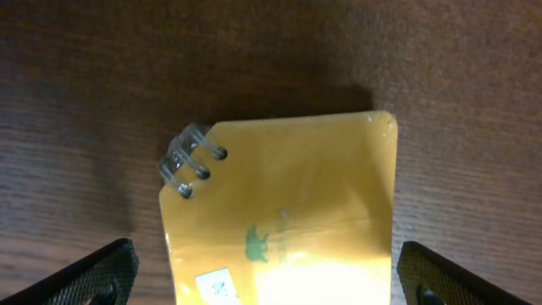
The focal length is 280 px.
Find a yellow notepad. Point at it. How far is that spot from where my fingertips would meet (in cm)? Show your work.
Where the fingertips would meet: pixel (267, 252), depth ≈ 9.5 cm
Yellow notepad: pixel (277, 230), depth ≈ 9.2 cm
Ahead = object depth − fingertip depth = 9.2 − 9.5 = -0.3 cm
Right of the fingertips ≈ 0.3 cm
Down from the fingertips ≈ -0.9 cm
Distance = √(ahead² + right² + down²) = √((-0.3)² + 0.3² + (-0.9)²) = 1.0 cm
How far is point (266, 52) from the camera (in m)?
0.10
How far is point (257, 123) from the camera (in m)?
0.09
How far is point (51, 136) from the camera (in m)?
0.10
